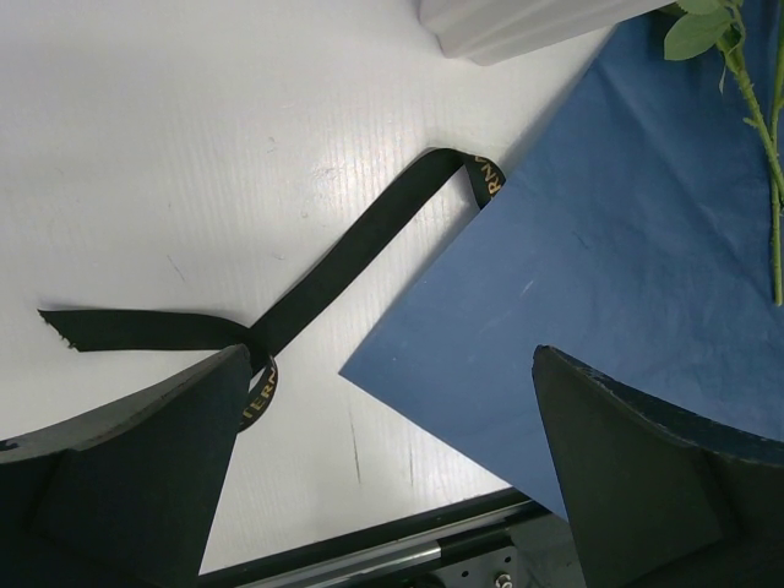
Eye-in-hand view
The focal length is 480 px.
- Approach-axis distance from fingertips to the black ribbon, please. Reply in plain English.
- Something like 7.4 centimetres.
- Could you work out how far sideways the hand has to go to line up with the black ribbon? Reply in plain English.
- It comes to 17.0 centimetres left.
